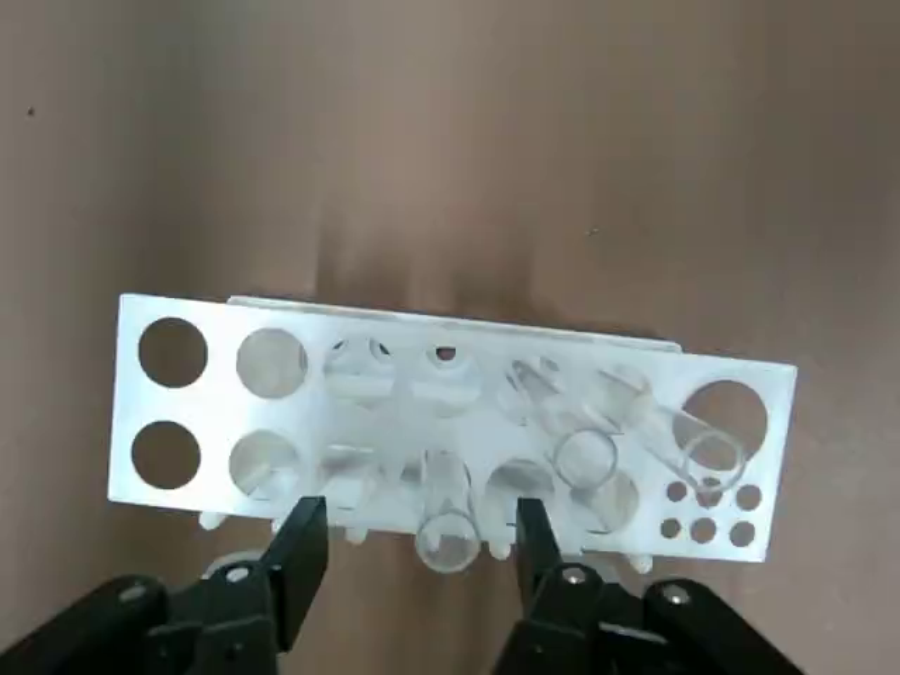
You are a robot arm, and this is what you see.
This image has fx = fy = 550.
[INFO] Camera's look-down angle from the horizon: 86°
